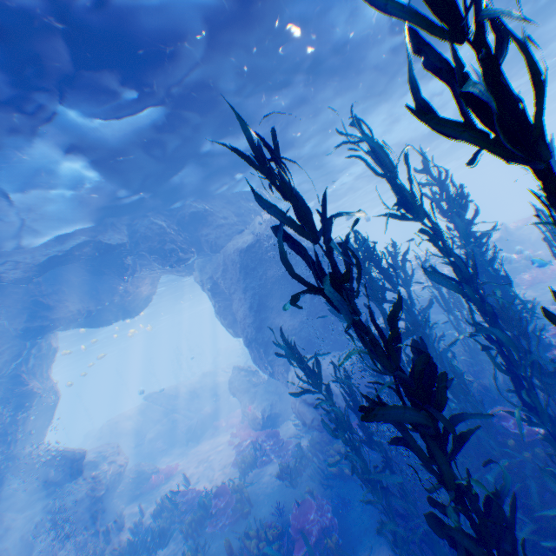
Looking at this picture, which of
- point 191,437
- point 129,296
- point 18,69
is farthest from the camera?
point 191,437

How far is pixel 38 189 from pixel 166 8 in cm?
667

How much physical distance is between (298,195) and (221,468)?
15374 millimetres

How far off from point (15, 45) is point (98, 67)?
1434 mm

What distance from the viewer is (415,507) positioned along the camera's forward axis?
6.18 metres

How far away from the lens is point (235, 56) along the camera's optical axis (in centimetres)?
771

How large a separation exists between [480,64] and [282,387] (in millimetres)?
17029

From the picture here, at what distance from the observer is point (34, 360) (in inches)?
584

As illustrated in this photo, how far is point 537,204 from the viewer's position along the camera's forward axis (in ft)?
167

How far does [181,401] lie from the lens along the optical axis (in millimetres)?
25484

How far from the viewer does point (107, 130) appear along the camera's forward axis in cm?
798

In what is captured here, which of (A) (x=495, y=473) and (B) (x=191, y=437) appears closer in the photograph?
(A) (x=495, y=473)

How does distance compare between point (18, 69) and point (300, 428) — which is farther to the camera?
point (300, 428)

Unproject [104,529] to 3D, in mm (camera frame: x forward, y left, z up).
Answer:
(12398, 7730, -11217)

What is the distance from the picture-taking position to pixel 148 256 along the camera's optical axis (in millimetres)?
13758

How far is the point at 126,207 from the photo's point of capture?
12.1 metres

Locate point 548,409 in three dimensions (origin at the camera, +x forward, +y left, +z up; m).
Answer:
(7.00, -6.81, -3.31)

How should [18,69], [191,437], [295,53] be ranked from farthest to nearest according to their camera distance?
[191,437]
[295,53]
[18,69]

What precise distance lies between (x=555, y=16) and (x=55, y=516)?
33604 millimetres

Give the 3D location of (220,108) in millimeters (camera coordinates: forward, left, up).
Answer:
(9250, 1922, 5651)

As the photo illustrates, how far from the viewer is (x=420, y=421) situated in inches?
108

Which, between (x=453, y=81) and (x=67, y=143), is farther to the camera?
(x=67, y=143)

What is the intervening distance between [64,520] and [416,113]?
18.0 meters
